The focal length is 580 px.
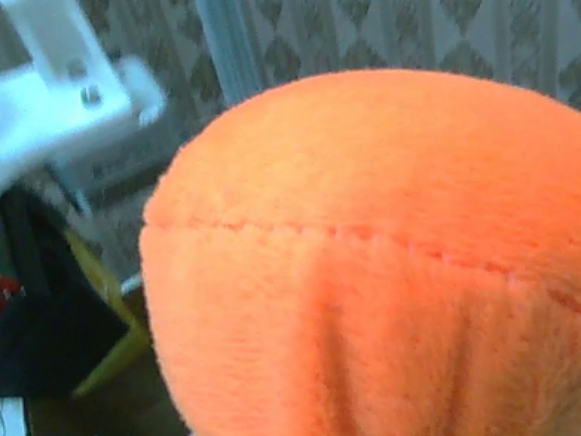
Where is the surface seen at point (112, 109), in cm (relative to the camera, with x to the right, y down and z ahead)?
(-5.1, -3.1, 17.6)

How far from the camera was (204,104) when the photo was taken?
877 mm

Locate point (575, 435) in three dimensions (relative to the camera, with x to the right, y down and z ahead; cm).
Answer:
(3.2, 2.5, 6.1)

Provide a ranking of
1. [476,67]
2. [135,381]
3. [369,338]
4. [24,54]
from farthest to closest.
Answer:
[24,54], [476,67], [135,381], [369,338]

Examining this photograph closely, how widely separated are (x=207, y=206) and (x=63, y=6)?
14.0cm

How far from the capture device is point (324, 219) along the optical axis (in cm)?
5.5

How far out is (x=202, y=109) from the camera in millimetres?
876

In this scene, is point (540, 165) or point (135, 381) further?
point (135, 381)

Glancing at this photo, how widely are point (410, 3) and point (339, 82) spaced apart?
0.65m

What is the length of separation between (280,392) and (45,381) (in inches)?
7.47

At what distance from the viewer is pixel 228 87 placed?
0.89 metres

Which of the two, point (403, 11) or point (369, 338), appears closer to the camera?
point (369, 338)

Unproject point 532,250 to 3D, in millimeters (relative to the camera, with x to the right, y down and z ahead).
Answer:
(23, 3, 54)

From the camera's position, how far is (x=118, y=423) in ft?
0.92

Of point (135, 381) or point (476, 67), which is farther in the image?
point (476, 67)

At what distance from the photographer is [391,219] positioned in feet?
0.18

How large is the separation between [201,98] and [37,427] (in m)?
0.69

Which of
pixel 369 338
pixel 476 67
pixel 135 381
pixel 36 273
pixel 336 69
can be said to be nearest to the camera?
pixel 369 338

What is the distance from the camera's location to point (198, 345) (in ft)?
0.20

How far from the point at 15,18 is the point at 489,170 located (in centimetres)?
16.0

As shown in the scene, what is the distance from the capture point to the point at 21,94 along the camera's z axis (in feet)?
0.60

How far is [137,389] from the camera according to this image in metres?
0.27

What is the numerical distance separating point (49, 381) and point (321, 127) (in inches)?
7.65
